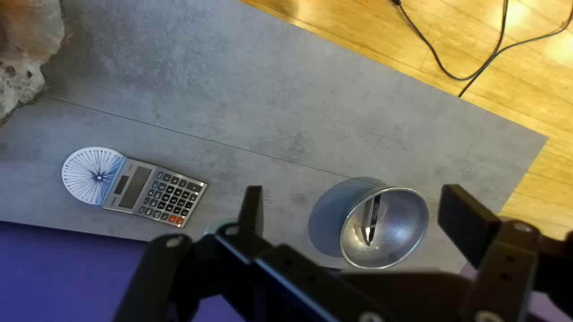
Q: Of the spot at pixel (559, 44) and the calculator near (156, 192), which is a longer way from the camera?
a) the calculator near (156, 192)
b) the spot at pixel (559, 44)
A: b
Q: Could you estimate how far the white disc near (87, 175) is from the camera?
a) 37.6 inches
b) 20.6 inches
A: b
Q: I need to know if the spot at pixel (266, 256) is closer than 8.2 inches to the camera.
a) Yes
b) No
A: a
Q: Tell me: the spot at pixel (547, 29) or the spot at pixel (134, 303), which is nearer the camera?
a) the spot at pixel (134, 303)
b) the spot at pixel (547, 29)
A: a
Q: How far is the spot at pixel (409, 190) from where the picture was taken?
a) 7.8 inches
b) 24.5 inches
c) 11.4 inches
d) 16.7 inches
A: b
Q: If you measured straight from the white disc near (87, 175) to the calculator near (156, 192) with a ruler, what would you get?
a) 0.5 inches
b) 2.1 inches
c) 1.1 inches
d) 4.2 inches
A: d
